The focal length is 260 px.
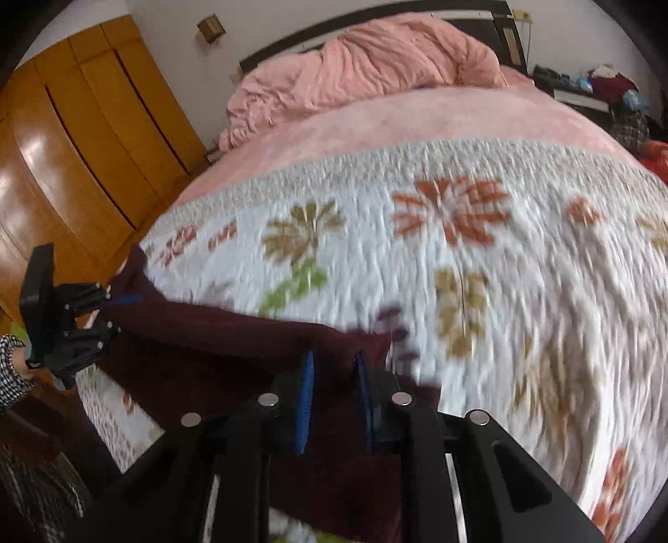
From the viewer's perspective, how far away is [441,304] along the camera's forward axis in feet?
0.71

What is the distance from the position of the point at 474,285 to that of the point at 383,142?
0.43m

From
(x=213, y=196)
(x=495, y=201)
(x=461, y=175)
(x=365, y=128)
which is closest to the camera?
(x=495, y=201)

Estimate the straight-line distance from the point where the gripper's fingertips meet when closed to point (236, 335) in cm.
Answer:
9.2

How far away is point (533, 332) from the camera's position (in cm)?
15.9

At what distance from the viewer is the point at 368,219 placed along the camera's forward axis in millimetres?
331

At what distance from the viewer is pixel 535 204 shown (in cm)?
23.2

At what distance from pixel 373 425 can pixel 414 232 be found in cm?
25.2

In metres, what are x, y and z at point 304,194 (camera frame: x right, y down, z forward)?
(-0.052, -0.164, 0.447)

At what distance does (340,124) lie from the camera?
72.5 cm

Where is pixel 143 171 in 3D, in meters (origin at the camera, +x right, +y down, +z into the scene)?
(-1.565, -0.936, 1.520)

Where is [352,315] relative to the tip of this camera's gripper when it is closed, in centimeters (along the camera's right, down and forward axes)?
(1.7, -0.6, 11.9)

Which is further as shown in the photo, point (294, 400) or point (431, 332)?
point (431, 332)

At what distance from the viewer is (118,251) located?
1403mm

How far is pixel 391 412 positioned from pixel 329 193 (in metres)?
0.39

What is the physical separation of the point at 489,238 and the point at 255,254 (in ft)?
1.07

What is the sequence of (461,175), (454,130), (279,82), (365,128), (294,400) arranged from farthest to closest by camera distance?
(279,82), (365,128), (454,130), (461,175), (294,400)

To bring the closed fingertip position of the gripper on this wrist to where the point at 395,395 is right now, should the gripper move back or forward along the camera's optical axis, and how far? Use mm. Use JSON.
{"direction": "back", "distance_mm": 50}

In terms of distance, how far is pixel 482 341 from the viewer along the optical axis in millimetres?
178

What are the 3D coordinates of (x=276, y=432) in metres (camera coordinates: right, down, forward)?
(-0.017, 0.044, 0.066)

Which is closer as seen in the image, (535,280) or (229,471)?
(229,471)

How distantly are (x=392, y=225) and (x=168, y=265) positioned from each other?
1.686 ft

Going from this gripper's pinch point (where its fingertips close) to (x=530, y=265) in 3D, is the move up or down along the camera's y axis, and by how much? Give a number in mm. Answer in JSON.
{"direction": "up", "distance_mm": 56}

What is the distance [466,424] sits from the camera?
0.06 metres

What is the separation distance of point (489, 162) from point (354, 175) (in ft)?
0.79

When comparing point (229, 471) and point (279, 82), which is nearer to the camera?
point (229, 471)

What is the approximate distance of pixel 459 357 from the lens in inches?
7.06
